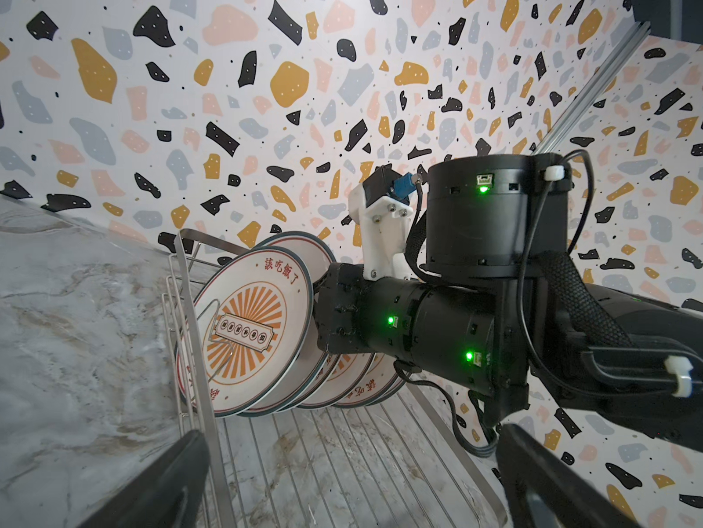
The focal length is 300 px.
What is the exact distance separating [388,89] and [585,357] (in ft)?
1.836

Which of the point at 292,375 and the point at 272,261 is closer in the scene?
the point at 292,375

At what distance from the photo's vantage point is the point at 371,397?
38.3 cm

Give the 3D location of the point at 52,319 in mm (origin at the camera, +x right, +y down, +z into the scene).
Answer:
(-306, 53, 300)

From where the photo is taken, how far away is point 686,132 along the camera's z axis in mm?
656

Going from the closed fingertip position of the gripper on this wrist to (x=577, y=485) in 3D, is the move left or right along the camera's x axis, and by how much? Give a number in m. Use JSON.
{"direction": "right", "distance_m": 0.052}

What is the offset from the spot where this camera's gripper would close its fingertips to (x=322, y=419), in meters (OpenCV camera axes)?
(-0.042, 0.157, 0.330)

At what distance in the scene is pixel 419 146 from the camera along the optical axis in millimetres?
666

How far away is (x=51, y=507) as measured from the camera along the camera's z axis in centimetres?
19.6

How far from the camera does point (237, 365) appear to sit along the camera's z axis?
0.987 ft

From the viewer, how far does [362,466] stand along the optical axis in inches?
15.60

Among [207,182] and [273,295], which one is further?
[207,182]

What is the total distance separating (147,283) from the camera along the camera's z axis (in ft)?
1.379

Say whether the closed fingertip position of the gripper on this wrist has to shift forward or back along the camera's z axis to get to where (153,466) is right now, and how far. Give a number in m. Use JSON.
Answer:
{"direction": "back", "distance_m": 0.017}

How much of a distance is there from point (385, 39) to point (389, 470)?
25.64 inches

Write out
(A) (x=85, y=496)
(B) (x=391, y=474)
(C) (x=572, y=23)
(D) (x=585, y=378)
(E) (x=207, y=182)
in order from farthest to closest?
(C) (x=572, y=23) → (E) (x=207, y=182) → (B) (x=391, y=474) → (A) (x=85, y=496) → (D) (x=585, y=378)

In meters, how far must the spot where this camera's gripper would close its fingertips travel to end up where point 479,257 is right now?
0.111

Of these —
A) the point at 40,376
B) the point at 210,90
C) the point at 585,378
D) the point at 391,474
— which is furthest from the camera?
the point at 210,90

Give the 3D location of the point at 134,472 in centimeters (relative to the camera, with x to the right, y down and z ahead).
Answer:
(-18.3, 16.4, 24.1)

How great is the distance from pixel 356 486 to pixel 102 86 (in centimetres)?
59.1

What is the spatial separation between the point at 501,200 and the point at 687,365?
3.99 inches

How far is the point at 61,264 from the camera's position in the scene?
356 mm

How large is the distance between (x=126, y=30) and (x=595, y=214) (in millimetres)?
948

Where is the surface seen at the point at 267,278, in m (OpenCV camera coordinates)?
(-0.098, 0.017, 0.346)

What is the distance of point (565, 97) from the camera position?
77.5cm

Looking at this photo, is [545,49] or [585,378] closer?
[585,378]

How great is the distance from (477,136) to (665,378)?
70.0cm
